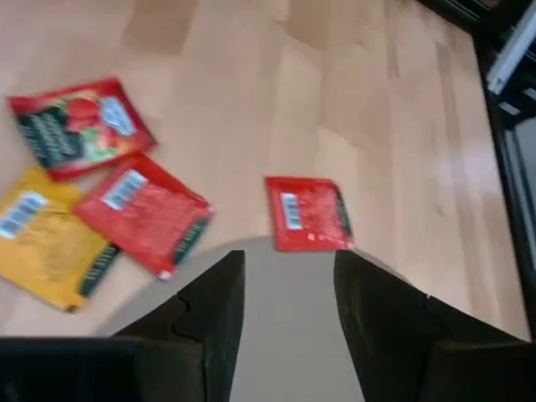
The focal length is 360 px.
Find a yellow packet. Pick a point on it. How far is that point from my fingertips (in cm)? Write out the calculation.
Where the fingertips would meet: at (293, 267), depth ≈ 11.0 cm
Yellow packet: at (29, 240), depth ≈ 20.5 cm
Ahead = object depth - fingertip depth = 20.5 - 11.0 = 9.5 cm
Right of the fingertips ≈ -14.2 cm
Down from the fingertips ≈ 0.2 cm
Total distance = √(ahead² + right² + down²) = √(9.5² + (-14.2)² + 0.2²) = 17.1 cm
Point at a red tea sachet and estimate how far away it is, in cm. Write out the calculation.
Position in the image: (84, 130)
Edge pixels: (27, 142), (131, 105)
Apparent size = √((131 - 27)² + (142 - 105)²) = 110 px
Physical size ≈ 7.3 cm
Depth = focal length × physical size / apparent size = 360 × 7.3 / 110 = 23.9 cm
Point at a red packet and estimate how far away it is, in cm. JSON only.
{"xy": [309, 218], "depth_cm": 30.2}
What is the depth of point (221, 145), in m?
0.29
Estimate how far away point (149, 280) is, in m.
0.23
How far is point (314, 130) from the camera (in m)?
0.34
